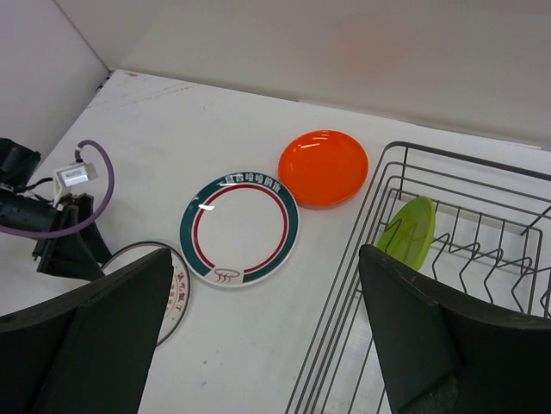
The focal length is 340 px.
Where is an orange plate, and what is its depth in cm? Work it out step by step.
Pixel: (323, 166)
Edge pixels: (278, 169), (368, 169)
Size in pixels = 368 − 278 = 90 px
Actual size ≈ 15.0 cm
Depth = focal length × actual size ÷ size in pixels = 340 × 15.0 ÷ 90 = 56.7 cm
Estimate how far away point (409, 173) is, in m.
0.557
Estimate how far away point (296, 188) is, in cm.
57.3
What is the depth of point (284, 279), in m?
0.514
